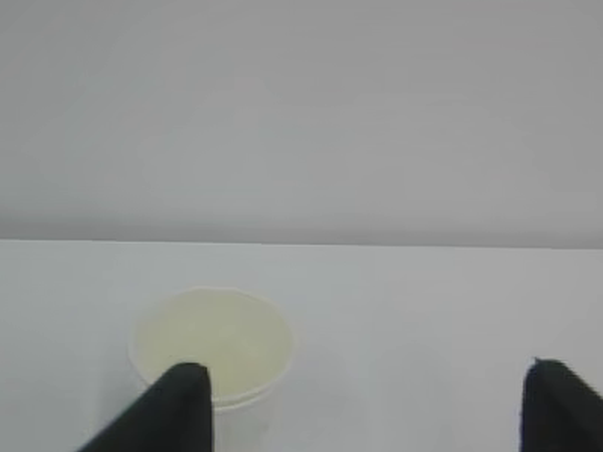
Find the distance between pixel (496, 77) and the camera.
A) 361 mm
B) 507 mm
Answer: B
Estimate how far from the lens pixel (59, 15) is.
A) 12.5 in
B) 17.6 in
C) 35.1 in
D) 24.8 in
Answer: B
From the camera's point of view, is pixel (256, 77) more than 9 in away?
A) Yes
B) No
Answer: A
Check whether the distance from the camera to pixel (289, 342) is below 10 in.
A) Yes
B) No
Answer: B
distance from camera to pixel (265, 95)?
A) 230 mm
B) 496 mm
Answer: B
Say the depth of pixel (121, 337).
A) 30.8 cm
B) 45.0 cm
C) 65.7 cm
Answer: B
